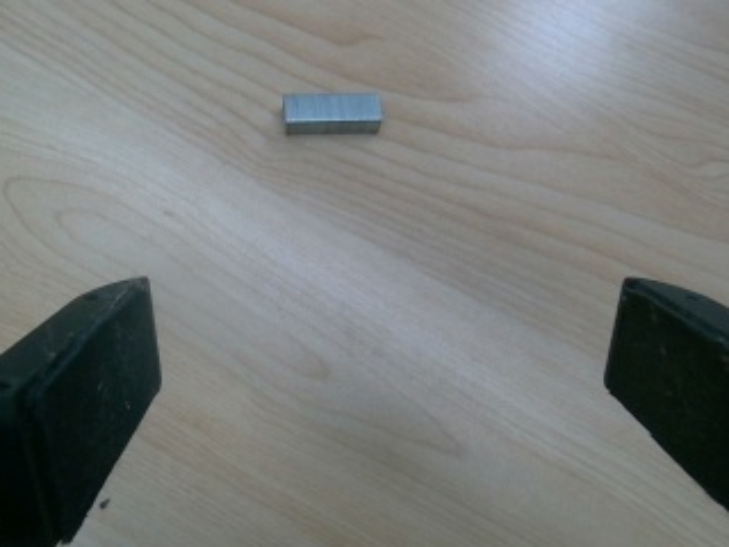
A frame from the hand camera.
### Tell me the distance from the viewpoint to the spot at (461, 49). Round it.
About 21cm

### Please report the distance between the lens and the spot at (620, 133). Round it.
About 21cm

### Estimate how far the spot at (461, 49) lies from the spot at (89, 108) in the physical scene. Round it.
About 15cm

### Quick one: depth of the spot at (89, 108)? Round it.
About 18cm

### Report the depth value at the spot at (76, 188). Round it.
About 16cm

### Can you measure the spot at (315, 418) to the spot at (76, 188)? Round it.
About 11cm

### Please report the distance between the lens and the spot at (504, 317). Round it.
About 18cm

### how far is it the spot at (370, 92) to the spot at (620, 133)
Round it.
About 11cm

